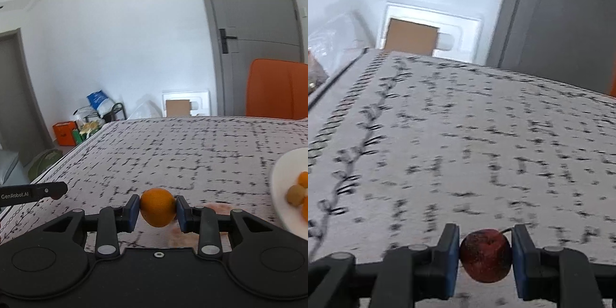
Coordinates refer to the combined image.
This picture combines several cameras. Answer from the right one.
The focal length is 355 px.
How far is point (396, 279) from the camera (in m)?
0.08
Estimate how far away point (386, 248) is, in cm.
19.4
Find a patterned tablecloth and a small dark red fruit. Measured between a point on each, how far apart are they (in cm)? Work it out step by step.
Patterned tablecloth: at (491, 141), depth ≈ 32.0 cm
Small dark red fruit: at (486, 260), depth ≈ 12.6 cm
Difference in the image plane ≈ 4.8 cm
Depth difference = 32.0 - 12.6 = 19.4 cm
Total distance = √(difference in the image plane² + depth difference²) = √(4.8² + 19.4²) = 20.0 cm
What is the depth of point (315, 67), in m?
1.49
